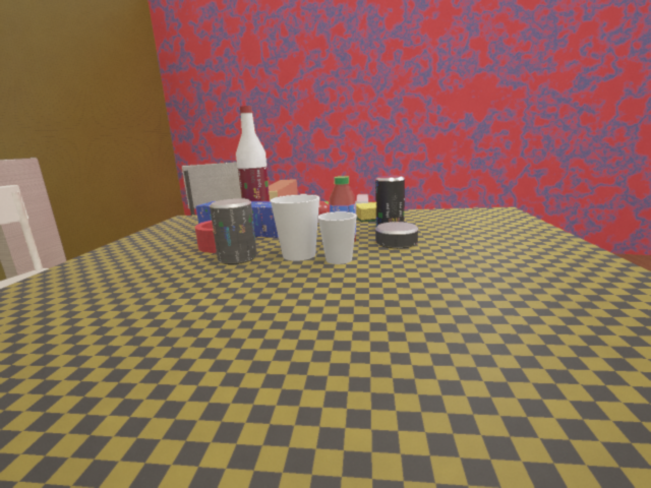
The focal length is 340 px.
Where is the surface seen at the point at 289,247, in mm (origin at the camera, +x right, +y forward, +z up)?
(-66, 622, -6)

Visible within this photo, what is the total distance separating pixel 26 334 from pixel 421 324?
476 mm

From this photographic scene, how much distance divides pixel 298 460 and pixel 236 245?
42.8 centimetres

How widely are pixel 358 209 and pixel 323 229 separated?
1.093 feet

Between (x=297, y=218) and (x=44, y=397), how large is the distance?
0.398 meters

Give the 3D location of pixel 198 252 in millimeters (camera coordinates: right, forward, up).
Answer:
(-261, 708, -18)

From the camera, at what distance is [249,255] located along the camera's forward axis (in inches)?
24.89

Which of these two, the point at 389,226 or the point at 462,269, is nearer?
the point at 462,269

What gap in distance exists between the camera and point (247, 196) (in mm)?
907

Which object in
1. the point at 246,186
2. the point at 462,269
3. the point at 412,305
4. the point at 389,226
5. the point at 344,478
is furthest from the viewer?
the point at 246,186

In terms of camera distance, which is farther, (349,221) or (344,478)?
(349,221)

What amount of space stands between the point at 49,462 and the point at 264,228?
1.906 ft

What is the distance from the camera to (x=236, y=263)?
0.625 meters

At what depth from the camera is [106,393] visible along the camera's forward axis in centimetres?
31.0

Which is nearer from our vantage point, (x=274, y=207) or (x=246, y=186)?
(x=274, y=207)

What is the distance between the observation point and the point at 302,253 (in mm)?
625

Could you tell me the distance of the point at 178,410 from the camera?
28.6cm

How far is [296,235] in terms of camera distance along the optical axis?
0.609 m

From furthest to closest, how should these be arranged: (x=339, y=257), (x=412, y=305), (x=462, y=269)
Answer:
1. (x=339, y=257)
2. (x=462, y=269)
3. (x=412, y=305)

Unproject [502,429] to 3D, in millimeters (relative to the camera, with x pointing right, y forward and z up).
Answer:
(130, 252, -136)

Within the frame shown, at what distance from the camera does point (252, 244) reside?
2.088ft

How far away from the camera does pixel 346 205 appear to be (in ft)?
2.265

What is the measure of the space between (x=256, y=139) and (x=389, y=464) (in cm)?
81.2
